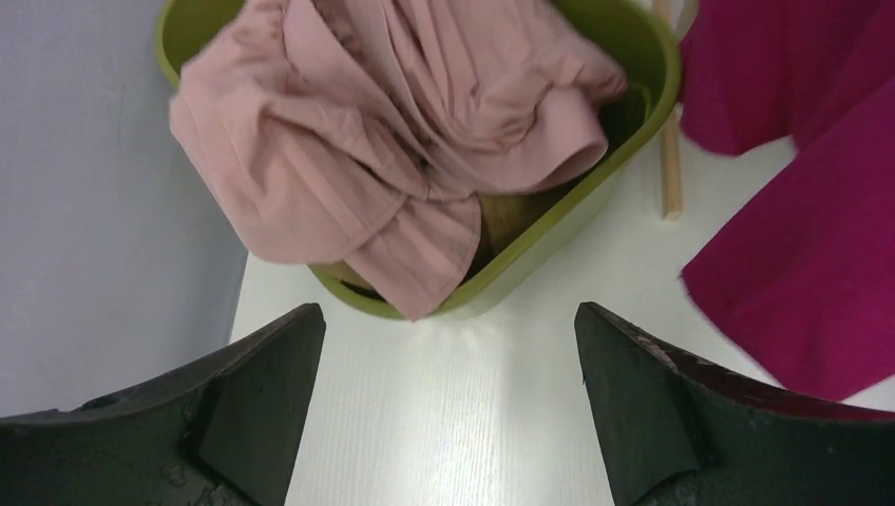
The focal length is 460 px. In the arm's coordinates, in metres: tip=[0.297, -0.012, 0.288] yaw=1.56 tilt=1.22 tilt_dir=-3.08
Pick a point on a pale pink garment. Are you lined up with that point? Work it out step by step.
Pale pink garment: at (297, 134)
Spot straight below the gripper: (511, 373)
Gap right in the picture ≈ -0.081 m
Gap up in the picture ≈ 0.097 m
Picture right, in the arm's axes = (cos(yaw), sin(yaw)) = (cos(1.56), sin(1.56)) = (0.011, 1.000)
Picture up, in the arm's axes = (-sin(yaw), cos(yaw)) = (-1.000, 0.011)
Move = gap right · picture right + gap up · picture up = -0.081 · (0.011, 1.000) + 0.097 · (-1.000, 0.011) = (-0.098, -0.080) m
Goal = tip + move = (0.297, -0.012) + (-0.098, -0.080) = (0.199, -0.092) m
Length of the move = √((-0.098)² + (-0.080)²) = 0.127 m
Lined up (within 0.02 m)? 0.127 ≥ 0.02, so no
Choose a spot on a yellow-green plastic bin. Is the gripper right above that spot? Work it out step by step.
Yellow-green plastic bin: at (629, 32)
Spot straight below the gripper: (511, 373)
Gap right in the picture ≈ 0.104 m
Gap up in the picture ≈ 0.215 m
Picture right, in the arm's axes = (cos(yaw), sin(yaw)) = (cos(1.56), sin(1.56)) = (0.011, 1.000)
Picture up, in the arm's axes = (-sin(yaw), cos(yaw)) = (-1.000, 0.011)
Move = gap right · picture right + gap up · picture up = 0.104 · (0.011, 1.000) + 0.215 · (-1.000, 0.011) = (-0.214, 0.106) m
Goal = tip + move = (0.297, -0.012) + (-0.214, 0.106) = (0.083, 0.094) m
Length of the move = √((-0.214)² + 0.106²) = 0.239 m
Lined up (within 0.02 m)? 0.239 ≥ 0.02, so no
